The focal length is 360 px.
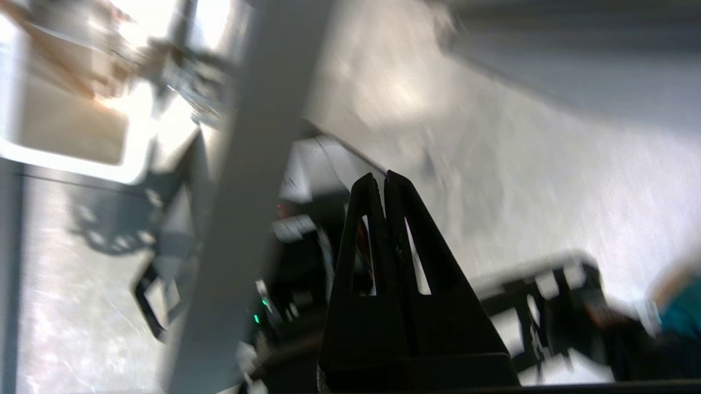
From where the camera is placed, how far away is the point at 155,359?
0.979 m

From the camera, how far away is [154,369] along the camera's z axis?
38.80 inches
